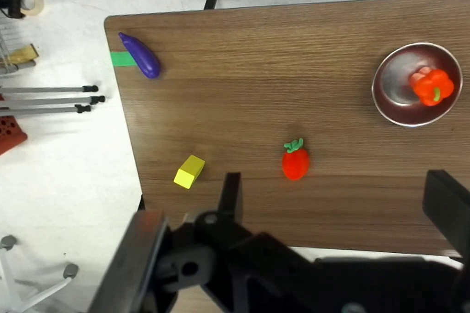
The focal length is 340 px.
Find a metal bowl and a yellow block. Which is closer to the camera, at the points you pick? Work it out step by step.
Metal bowl: pixel (394, 81), depth ≈ 51.1 cm
Yellow block: pixel (189, 172), depth ≈ 60.2 cm
Compare the depths: 51.1 < 60.2
Answer: metal bowl
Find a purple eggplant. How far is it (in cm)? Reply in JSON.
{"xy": [141, 57], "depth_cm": 54.1}
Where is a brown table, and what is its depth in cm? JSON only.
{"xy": [256, 101], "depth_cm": 57.0}
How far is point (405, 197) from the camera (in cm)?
59.8
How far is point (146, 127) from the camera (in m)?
0.626
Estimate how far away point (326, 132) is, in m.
0.573
